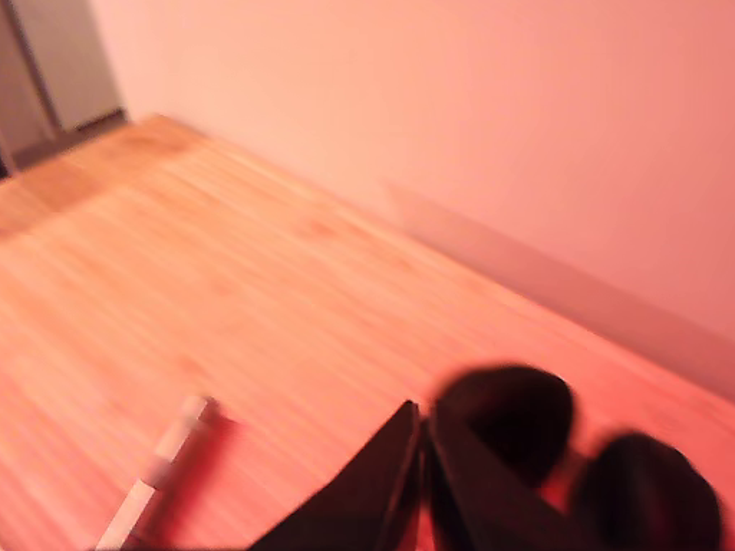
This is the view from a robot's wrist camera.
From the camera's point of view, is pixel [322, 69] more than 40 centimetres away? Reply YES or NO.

YES.

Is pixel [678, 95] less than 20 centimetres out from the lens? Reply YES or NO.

NO.

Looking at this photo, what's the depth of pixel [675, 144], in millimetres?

Around 403 millimetres.

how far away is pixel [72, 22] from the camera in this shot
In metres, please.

1.828 metres, roughly.

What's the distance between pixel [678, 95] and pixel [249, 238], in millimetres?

About 286 millimetres, straight-line.

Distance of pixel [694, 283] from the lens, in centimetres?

44.0 centimetres from the camera.

